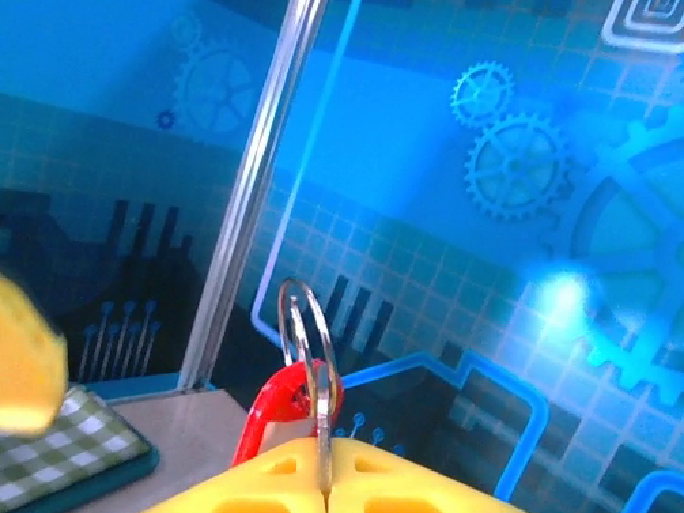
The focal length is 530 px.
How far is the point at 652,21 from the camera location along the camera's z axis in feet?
1.820

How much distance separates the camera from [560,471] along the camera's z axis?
22.69 inches

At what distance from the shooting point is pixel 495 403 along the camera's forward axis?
2.060 feet

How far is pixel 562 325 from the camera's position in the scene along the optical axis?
58.9 centimetres

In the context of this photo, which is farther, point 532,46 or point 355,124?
point 355,124

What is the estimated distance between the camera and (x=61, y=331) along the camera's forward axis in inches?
29.93

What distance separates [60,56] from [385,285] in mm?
497

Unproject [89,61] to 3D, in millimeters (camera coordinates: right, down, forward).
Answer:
(-314, -241, 650)

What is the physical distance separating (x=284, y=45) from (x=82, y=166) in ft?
1.183

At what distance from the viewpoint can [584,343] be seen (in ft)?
1.881

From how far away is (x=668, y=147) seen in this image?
0.537m

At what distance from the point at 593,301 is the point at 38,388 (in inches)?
21.35

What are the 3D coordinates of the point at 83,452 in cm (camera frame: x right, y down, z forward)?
(-32.8, 24.9, 65.3)

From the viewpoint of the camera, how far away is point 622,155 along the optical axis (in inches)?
22.17

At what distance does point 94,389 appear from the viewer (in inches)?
32.67

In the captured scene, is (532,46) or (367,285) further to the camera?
(367,285)

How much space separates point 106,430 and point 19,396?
1.974 feet

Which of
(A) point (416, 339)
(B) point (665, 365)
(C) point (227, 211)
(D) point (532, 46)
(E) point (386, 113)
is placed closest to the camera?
(B) point (665, 365)

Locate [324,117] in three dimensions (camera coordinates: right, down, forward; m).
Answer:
(-0.028, -0.213, 0.825)

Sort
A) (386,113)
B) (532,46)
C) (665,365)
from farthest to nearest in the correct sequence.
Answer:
(386,113) → (532,46) → (665,365)

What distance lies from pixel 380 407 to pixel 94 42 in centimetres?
59.6

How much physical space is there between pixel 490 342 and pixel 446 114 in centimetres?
29.2

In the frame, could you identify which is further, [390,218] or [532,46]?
[390,218]
